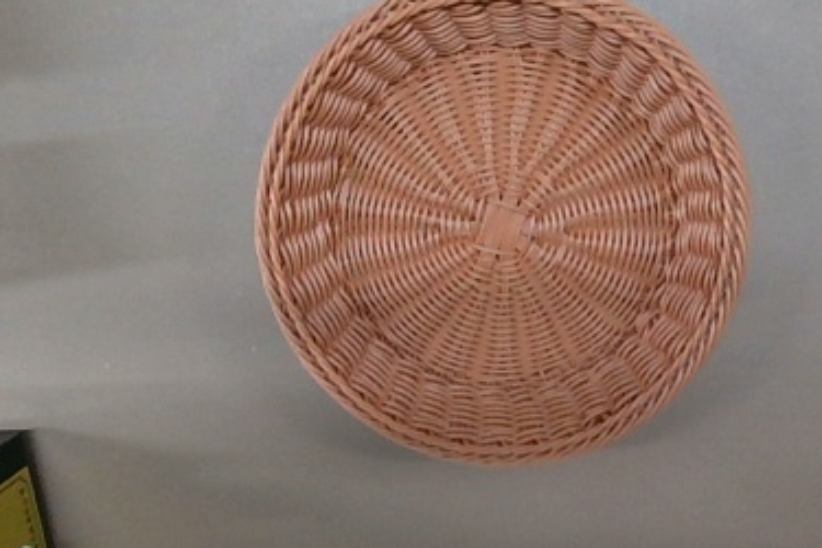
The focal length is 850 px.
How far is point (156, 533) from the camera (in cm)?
62.8
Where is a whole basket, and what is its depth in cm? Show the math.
Location: (503, 202)
Edges: (257, 217), (746, 217)
Apparent size = 746 - 257 = 489 px
Actual size ~ 28.7 cm
Depth = focal length * actual size / apparent size = 850 * 28.7 / 489 = 49.9 cm
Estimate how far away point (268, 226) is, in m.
0.50
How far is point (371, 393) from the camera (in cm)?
54.6
